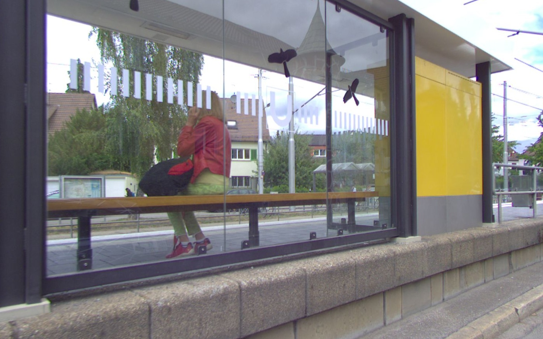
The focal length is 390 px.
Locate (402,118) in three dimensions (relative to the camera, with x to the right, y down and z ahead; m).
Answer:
(1.37, -0.51, 4.14)

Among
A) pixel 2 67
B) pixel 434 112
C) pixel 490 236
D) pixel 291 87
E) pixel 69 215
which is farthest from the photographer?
pixel 490 236

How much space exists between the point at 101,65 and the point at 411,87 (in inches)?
124

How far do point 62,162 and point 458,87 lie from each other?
16.1 feet

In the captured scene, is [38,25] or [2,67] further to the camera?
[38,25]

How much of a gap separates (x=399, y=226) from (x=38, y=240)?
3.82m

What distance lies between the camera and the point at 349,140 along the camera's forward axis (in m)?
4.63

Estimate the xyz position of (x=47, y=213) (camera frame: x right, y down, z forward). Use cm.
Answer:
(-112, 21, 189)

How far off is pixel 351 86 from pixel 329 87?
36 cm

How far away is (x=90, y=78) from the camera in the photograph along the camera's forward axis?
6.59 ft

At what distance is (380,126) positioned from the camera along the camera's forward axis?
396cm

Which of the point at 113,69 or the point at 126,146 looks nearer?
the point at 113,69

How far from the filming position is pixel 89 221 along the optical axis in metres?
2.30

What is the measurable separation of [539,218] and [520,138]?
163ft

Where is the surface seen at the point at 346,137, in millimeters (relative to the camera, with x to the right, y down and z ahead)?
(878, -363, 4599)

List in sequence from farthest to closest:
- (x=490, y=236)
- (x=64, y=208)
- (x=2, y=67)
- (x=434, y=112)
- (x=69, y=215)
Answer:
(x=490, y=236) → (x=434, y=112) → (x=69, y=215) → (x=64, y=208) → (x=2, y=67)

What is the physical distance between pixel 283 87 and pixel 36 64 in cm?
174

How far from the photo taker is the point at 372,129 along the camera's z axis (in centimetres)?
382

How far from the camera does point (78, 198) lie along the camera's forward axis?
2.16 metres

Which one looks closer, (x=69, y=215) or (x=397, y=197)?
(x=69, y=215)

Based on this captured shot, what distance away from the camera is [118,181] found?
108ft

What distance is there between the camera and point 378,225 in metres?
4.21

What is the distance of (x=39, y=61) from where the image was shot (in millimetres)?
1795
